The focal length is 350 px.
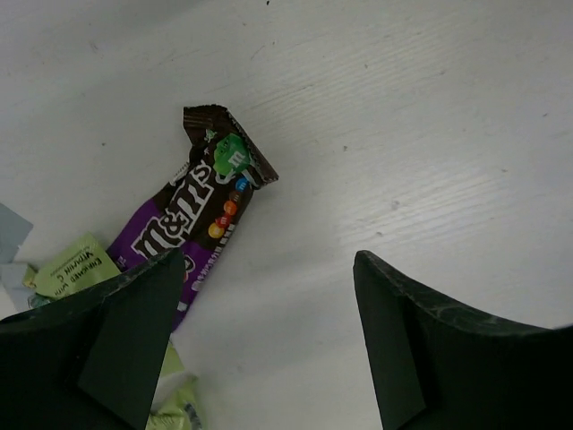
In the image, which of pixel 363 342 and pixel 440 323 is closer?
pixel 440 323

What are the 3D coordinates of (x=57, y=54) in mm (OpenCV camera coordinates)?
(-122, -90, 190)

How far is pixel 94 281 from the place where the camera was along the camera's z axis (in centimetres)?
19.8

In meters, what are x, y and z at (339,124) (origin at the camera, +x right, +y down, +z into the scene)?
(0.034, -0.053, 0.198)

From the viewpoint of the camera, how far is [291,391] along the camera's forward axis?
0.232 metres

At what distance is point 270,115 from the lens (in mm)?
197

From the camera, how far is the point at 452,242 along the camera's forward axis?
0.212 m

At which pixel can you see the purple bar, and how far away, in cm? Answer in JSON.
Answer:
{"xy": [211, 214], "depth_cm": 18.5}

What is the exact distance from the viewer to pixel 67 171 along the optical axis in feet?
0.666

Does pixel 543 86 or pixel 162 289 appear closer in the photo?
pixel 162 289

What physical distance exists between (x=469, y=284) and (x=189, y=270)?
0.559 feet

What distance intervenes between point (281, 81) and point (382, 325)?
14.1 cm

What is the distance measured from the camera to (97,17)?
18.7cm

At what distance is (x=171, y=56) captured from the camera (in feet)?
0.627

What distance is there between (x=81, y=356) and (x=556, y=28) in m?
0.260

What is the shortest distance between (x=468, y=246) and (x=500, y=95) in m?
0.088

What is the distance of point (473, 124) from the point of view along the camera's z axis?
0.651ft

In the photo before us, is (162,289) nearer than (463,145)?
Yes
